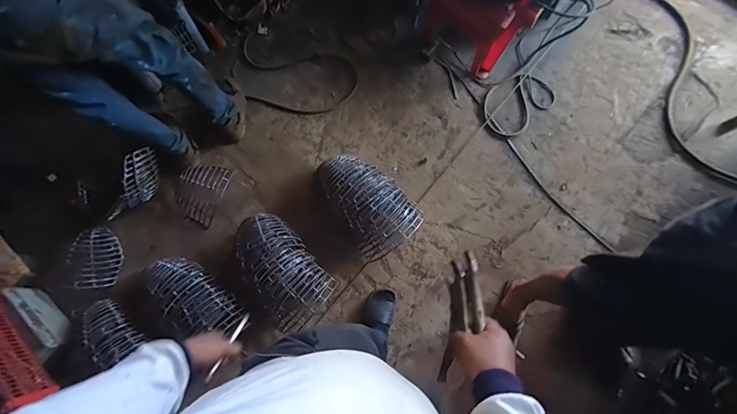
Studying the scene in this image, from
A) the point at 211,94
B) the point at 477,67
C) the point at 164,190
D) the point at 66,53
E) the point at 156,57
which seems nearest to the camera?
the point at 66,53

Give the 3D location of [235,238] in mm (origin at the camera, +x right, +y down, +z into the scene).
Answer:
(-474, 111, 1260)

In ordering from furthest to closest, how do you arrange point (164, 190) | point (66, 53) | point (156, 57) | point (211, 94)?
point (164, 190)
point (211, 94)
point (156, 57)
point (66, 53)

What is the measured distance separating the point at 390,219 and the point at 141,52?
962 millimetres

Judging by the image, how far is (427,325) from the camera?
4.131ft

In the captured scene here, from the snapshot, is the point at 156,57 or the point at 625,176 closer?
the point at 156,57

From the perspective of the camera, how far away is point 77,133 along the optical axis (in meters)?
1.338

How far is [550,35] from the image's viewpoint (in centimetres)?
159.6

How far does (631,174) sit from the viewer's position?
1.411 meters

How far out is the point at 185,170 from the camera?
54.35 inches

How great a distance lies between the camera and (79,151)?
4.565 ft

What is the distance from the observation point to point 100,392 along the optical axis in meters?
0.381

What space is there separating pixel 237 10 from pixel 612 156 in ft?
5.707

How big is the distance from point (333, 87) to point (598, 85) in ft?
3.903

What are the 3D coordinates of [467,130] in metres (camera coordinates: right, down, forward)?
(0.422, -0.327, 1.489)

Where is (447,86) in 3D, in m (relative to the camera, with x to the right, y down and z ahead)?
(0.352, -0.536, 1.557)

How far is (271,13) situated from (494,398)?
1.836 m

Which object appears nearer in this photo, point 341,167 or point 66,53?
point 66,53

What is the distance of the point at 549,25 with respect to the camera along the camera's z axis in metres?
1.614

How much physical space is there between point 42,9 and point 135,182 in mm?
637

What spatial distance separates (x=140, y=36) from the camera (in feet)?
3.348

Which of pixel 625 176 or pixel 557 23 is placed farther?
pixel 557 23

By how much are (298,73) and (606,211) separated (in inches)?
56.11
